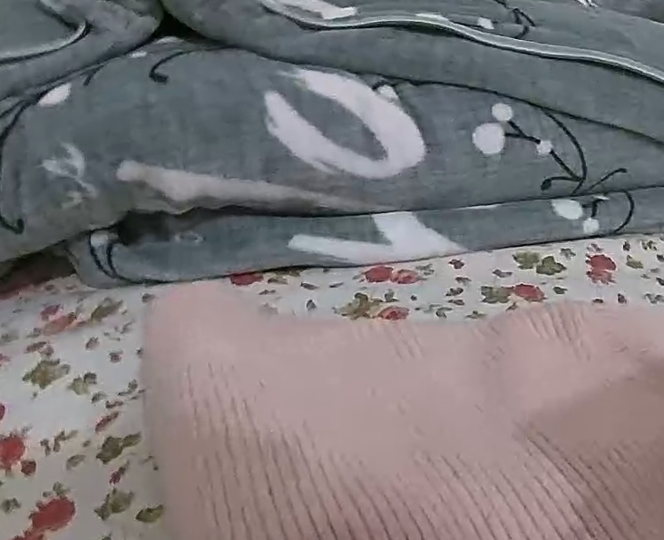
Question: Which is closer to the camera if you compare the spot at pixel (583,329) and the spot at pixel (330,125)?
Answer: The spot at pixel (583,329).

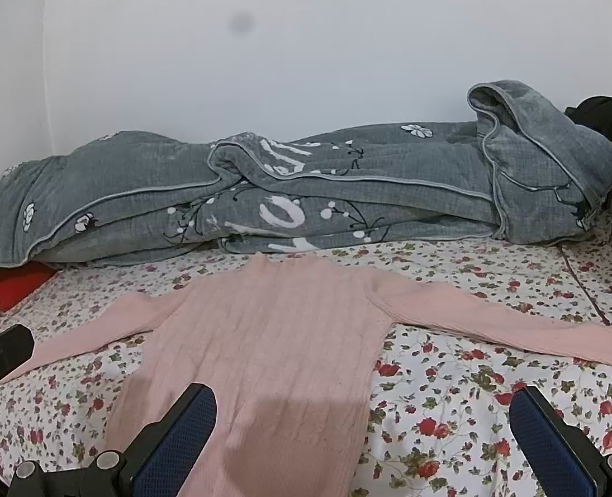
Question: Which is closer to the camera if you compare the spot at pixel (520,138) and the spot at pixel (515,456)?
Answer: The spot at pixel (515,456).

